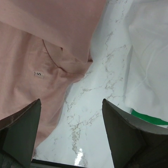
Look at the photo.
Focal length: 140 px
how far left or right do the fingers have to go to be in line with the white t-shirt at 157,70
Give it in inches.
Right 4.7 in
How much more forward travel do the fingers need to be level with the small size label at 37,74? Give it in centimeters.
8.1 cm
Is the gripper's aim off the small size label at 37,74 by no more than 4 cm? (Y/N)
N
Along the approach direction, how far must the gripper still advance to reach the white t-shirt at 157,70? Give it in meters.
0.056 m
